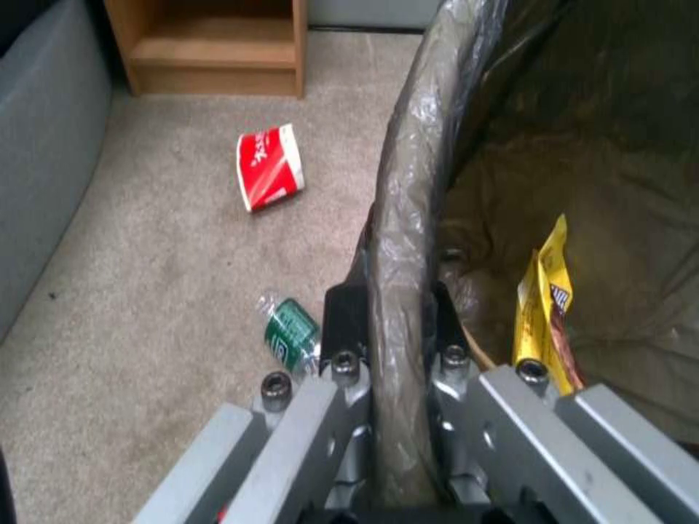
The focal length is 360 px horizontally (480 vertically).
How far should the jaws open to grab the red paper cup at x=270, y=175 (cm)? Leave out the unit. 11.0
